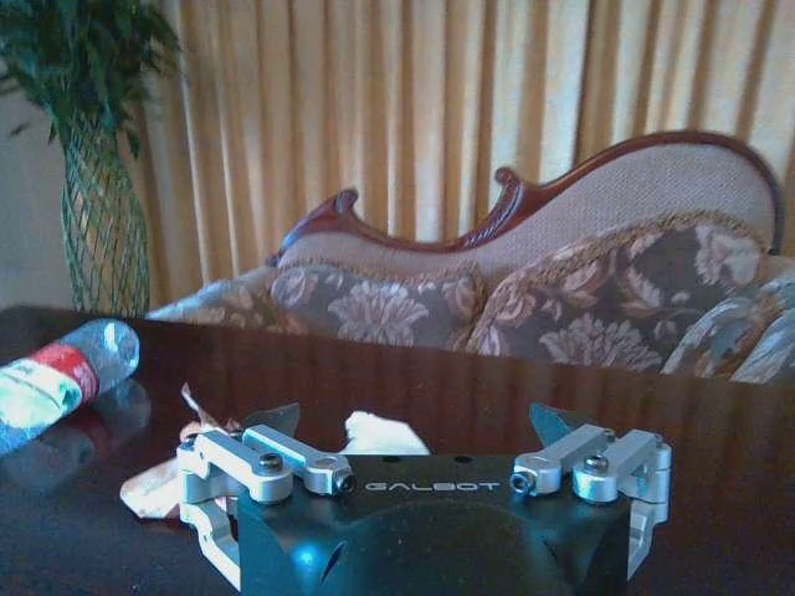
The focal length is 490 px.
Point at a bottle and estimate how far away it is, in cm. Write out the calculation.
Position in the image: (56, 379)
Edge pixels: (39, 350), (77, 409)
Apparent size = √((77 - 39)² + (409 - 350)²) = 70 px
Actual size ≈ 6.2 cm
Depth = focal length · actual size / apparent size = 490 · 6.2 / 70 = 43.4 cm
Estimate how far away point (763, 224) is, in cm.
138.2
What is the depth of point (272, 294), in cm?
162.6
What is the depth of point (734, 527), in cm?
30.3
